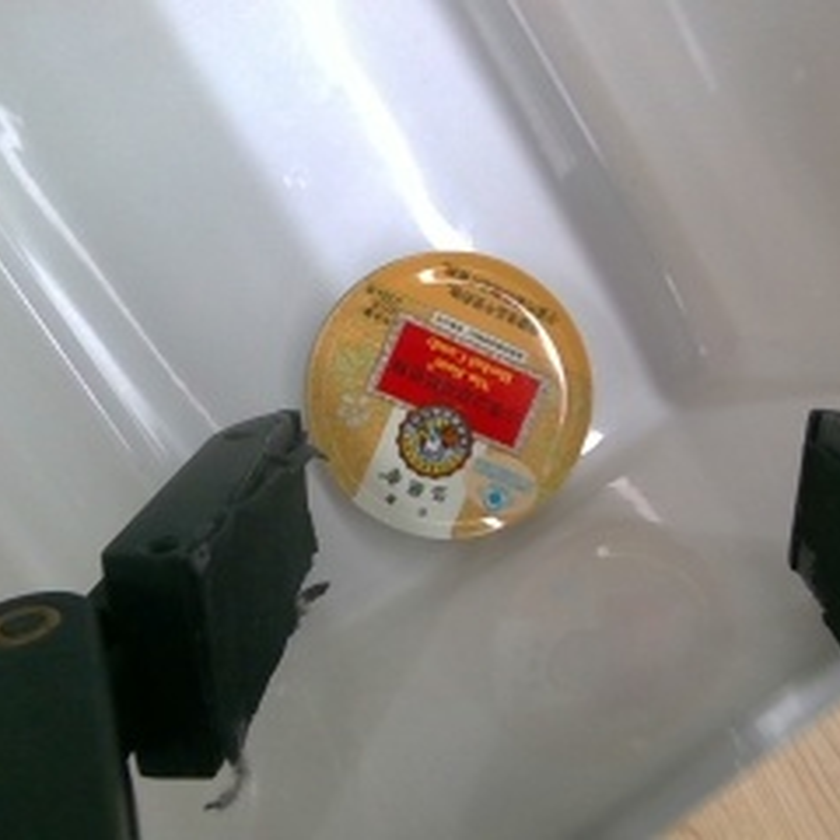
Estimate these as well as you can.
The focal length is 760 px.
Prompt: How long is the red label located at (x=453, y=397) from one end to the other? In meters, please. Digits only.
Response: 0.035

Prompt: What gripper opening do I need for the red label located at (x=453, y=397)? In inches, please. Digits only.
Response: 0.6

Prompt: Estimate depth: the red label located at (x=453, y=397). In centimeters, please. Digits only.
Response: 18.1

